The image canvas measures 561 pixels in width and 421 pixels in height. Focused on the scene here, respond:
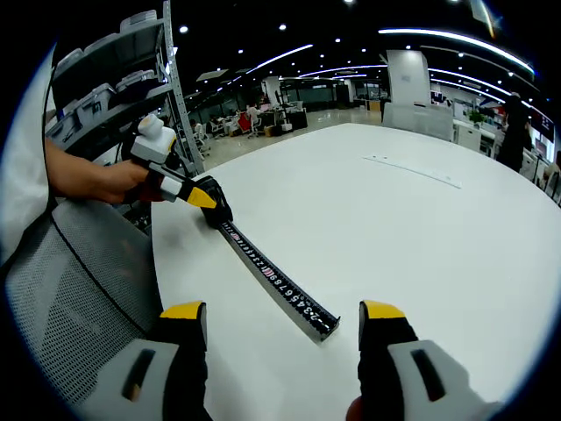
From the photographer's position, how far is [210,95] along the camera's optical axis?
494.2cm

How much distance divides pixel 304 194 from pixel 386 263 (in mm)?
217

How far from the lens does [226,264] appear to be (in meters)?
0.251

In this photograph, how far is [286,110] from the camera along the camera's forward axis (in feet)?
14.160

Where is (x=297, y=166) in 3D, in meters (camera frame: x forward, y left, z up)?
(0.508, -0.038, 0.143)

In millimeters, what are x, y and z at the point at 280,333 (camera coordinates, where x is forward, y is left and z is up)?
(159, 3, -117)

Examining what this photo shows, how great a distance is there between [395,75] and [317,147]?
566.5cm

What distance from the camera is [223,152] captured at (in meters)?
3.942

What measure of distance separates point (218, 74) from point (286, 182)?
235.70 inches

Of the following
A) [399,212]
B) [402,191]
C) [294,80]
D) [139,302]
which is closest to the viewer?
[139,302]

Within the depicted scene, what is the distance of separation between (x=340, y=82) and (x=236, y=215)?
6971 millimetres

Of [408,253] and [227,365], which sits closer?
[227,365]

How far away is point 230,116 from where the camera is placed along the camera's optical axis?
5.216m

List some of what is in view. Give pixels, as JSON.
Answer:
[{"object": "grey mesh chair", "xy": [80, 264]}, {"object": "loaded metal shelf rack", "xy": [124, 66]}]

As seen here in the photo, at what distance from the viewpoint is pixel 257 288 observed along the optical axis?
0.211m

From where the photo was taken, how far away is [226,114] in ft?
17.329

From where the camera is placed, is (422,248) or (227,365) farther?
(422,248)

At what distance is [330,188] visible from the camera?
0.378 meters
